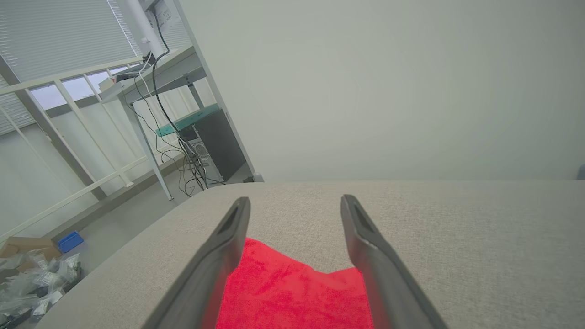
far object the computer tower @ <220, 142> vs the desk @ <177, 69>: the computer tower
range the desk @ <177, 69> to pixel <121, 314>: 96.0 centimeters
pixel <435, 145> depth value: 54.5 centimeters
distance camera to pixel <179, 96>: 228.5 centimeters
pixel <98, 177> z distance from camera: 178.7 centimeters
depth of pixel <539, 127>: 43.0 centimeters
